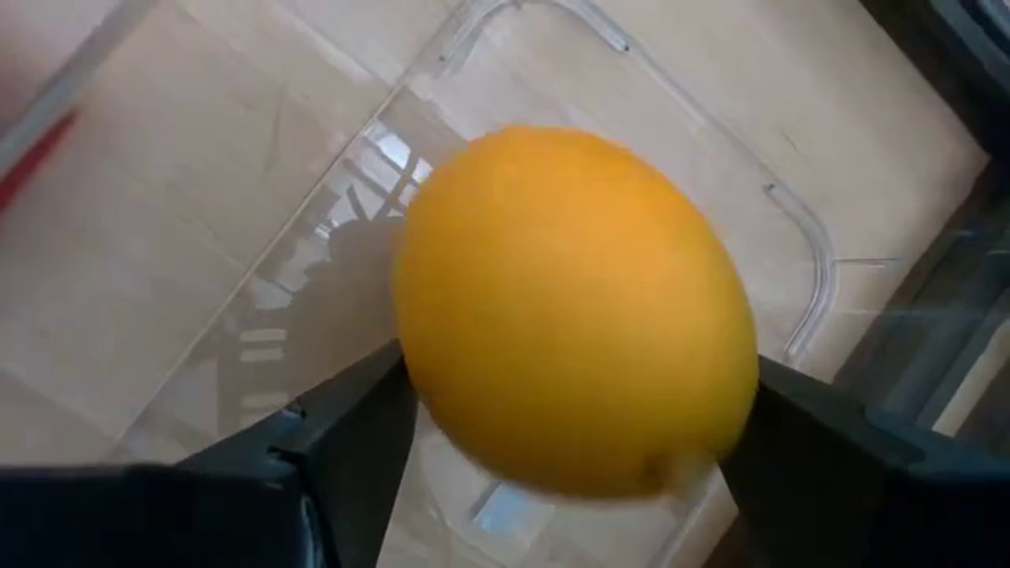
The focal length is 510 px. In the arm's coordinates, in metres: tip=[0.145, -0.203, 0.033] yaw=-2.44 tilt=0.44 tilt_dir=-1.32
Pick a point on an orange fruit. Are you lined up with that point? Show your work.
Orange fruit: pixel (576, 300)
Where the gripper would land: (553, 371)
Offset right in the picture ≈ -0.008 m, after correcting for the viewing angle (in raw pixels, the point is right of the landing spot)
Offset up in the picture ≈ 0.015 m
Picture right, in the arm's axes = (cos(yaw), sin(yaw)) = (cos(-2.44), sin(-2.44)) = (-0.764, -0.645)
Picture up, in the arm's axes = (-sin(yaw), cos(yaw)) = (0.645, -0.764)
Move = offset right × picture right + offset up × picture up = -0.008 × (-0.764, -0.645) + 0.015 × (0.645, -0.764) = (0.016, -0.006) m
Goal = tip + move = (0.145, -0.203) + (0.016, -0.006) = (0.161, -0.209) m
Length of the move = √(0.016² + (-0.006)²) = 0.017 m
Lined up (within 0.02 m)? 0.017 < 0.02, so yes
